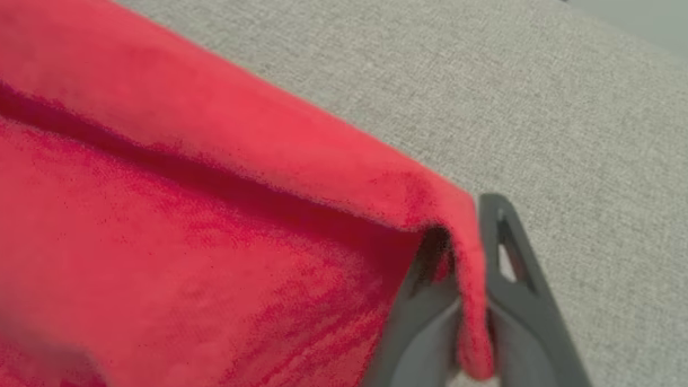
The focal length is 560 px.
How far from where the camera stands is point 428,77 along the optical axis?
230mm

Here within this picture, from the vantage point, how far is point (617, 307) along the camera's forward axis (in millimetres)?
173

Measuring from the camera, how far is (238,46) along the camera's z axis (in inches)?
8.80

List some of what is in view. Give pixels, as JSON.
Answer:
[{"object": "red cloth", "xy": [72, 214]}]

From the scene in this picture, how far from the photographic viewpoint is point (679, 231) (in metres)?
0.20

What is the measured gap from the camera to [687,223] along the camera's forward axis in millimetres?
201

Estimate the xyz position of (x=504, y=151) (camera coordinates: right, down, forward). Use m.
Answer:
(0.063, -0.016, 0.209)

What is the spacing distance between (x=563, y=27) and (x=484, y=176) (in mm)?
133

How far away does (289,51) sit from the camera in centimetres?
22.7

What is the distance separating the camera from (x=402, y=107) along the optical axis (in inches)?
8.50

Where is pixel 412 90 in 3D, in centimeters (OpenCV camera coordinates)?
(2.8, -4.2, 22.4)

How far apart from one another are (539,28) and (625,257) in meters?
0.14

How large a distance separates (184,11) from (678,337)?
0.22 metres

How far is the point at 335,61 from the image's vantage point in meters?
0.23

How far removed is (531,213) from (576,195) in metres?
0.02
